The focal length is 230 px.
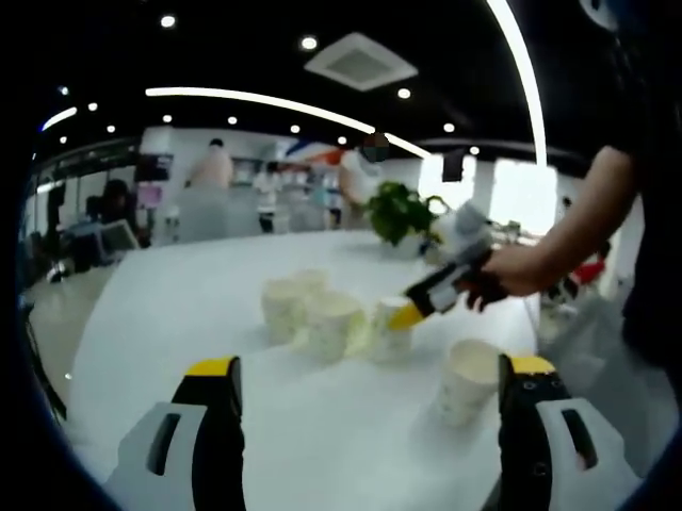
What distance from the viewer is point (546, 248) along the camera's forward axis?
0.701 feet

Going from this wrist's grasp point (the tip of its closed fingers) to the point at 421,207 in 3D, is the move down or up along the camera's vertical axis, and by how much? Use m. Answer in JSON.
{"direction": "up", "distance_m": 0.258}

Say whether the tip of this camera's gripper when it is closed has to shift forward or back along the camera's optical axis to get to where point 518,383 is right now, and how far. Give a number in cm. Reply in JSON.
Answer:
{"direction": "back", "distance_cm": 5.5}

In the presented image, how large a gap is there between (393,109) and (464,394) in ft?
15.463

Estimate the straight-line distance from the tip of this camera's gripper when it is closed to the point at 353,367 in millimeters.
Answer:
195

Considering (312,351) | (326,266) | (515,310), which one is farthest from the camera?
(326,266)

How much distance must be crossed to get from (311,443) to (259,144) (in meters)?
5.688

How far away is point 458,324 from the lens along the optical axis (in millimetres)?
431

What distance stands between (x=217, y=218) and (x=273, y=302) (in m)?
0.924

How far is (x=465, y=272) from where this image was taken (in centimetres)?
26.8

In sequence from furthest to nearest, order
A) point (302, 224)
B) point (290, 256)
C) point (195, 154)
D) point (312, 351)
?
point (195, 154) → point (302, 224) → point (290, 256) → point (312, 351)

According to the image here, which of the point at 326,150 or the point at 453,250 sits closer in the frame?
the point at 453,250

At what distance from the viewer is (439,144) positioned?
4.703m

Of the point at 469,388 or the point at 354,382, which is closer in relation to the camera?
the point at 469,388

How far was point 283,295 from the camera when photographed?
1.009ft

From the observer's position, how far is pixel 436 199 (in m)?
0.848

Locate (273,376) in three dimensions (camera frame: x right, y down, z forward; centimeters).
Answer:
(-11.8, 14.9, 25.3)

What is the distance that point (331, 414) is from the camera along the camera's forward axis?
0.209 meters

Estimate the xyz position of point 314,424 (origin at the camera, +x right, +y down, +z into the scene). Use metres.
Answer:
(-0.052, 0.173, 0.193)

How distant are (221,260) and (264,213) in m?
2.315

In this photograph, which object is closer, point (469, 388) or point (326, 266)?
point (469, 388)

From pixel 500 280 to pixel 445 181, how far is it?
7.456ft

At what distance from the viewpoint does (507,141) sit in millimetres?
3457

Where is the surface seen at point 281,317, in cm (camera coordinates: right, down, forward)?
(-11.8, 8.0, 30.5)

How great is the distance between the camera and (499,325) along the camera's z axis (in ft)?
1.400

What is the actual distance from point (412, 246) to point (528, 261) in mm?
682

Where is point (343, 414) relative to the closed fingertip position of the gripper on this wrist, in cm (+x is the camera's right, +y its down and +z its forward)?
(-2.0, 12.0, 8.7)
